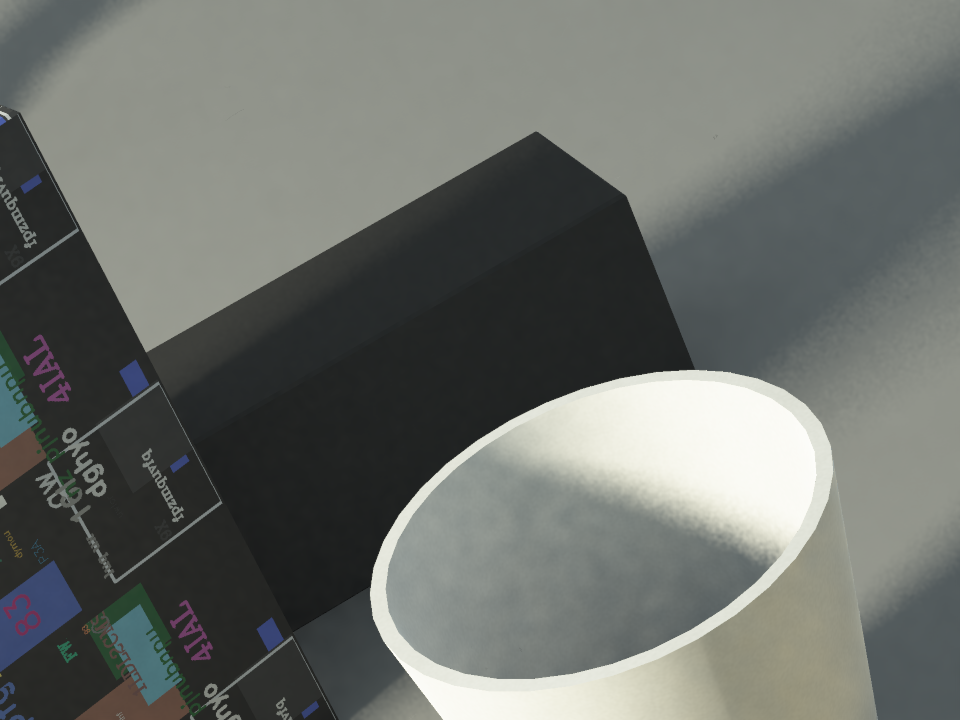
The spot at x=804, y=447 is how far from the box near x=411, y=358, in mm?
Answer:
156 mm
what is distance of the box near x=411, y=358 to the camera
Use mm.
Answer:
620 mm
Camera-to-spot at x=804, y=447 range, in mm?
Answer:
483 mm
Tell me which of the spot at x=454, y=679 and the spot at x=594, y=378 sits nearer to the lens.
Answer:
The spot at x=454, y=679
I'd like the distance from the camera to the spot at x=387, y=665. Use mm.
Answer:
612 mm
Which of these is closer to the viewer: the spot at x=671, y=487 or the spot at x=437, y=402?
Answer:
The spot at x=671, y=487
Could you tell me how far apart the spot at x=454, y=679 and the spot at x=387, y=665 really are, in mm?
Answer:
157 mm
